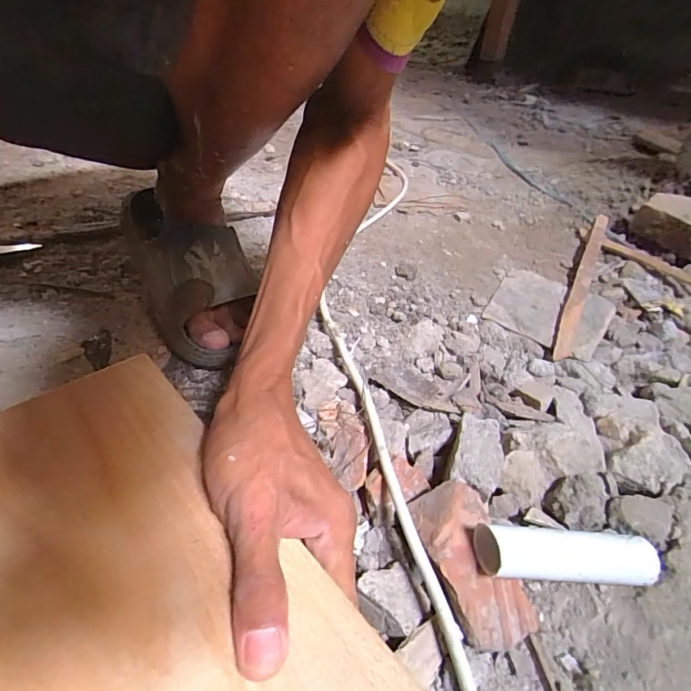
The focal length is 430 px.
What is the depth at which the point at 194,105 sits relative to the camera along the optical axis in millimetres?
285

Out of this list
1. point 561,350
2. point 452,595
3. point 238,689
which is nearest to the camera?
point 238,689

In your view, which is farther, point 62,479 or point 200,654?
point 62,479

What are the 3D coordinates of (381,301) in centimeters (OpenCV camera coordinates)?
(4.7, -5.7, 55.3)

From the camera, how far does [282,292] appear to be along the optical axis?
0.294 metres

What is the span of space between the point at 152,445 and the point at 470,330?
39.9 cm

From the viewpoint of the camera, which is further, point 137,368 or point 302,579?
point 137,368

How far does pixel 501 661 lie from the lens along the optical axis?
26.8 centimetres

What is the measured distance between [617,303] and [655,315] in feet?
0.159

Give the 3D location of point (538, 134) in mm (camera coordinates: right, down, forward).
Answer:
(604, -660, 1342)

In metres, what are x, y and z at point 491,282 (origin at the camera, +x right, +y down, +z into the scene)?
(0.214, -0.092, 0.628)

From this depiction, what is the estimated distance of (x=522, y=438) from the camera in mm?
388

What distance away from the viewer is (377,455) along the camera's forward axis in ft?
1.177

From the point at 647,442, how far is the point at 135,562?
41.0cm

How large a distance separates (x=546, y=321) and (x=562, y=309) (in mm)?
38

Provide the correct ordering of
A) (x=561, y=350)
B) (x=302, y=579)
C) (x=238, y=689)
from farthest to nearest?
(x=561, y=350) → (x=302, y=579) → (x=238, y=689)

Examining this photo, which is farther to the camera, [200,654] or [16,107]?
[16,107]

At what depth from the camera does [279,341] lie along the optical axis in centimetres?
27.4

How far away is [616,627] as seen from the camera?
27.8cm

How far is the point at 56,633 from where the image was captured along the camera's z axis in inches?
7.30

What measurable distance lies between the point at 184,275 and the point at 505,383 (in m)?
0.357

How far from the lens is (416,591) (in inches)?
11.87

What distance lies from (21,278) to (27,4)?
37.7 centimetres
